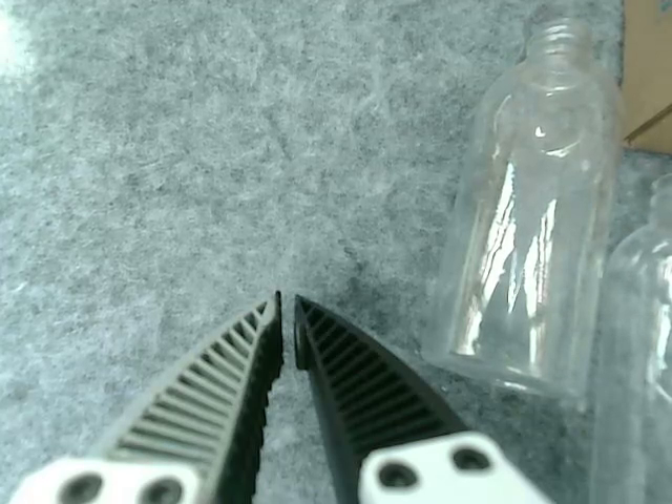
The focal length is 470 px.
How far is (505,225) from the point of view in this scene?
15.2cm

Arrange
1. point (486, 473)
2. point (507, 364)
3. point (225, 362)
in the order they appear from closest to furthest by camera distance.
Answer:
1. point (486, 473)
2. point (225, 362)
3. point (507, 364)

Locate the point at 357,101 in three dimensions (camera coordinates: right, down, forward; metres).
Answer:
(0.008, -0.056, 0.170)

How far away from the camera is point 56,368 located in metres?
0.15

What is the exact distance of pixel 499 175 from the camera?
15.7 centimetres

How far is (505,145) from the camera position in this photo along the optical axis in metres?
0.16

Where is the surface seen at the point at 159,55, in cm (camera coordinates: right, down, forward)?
(-6.4, -7.3, 17.1)

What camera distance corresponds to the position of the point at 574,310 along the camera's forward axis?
147mm

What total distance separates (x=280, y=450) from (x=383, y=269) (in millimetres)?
66

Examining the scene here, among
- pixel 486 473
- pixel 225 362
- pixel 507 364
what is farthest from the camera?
pixel 507 364

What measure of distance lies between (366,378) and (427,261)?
6.7cm

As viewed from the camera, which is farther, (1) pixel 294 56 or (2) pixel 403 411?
(1) pixel 294 56

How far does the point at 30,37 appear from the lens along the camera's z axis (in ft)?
0.57

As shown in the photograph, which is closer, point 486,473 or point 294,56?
point 486,473

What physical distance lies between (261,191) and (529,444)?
119 mm

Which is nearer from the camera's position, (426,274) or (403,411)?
(403,411)

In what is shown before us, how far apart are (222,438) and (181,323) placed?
2.91 inches

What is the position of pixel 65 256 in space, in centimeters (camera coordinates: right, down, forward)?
(-8.9, 0.0, 15.7)

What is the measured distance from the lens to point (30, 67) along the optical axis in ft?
0.56

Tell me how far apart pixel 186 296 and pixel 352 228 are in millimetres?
59

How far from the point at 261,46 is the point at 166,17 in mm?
37

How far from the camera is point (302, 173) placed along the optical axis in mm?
163

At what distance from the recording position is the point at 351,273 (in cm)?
15.7
